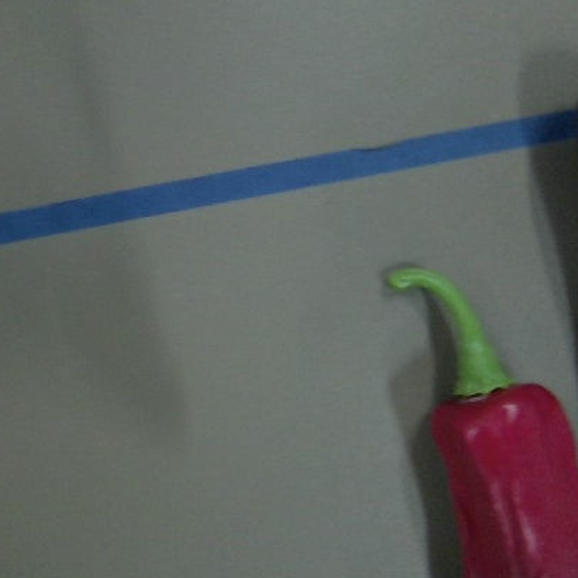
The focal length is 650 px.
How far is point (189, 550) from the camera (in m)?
0.234
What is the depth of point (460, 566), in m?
0.246
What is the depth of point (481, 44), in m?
0.221
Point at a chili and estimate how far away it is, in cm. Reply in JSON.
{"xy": [516, 523], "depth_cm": 21.5}
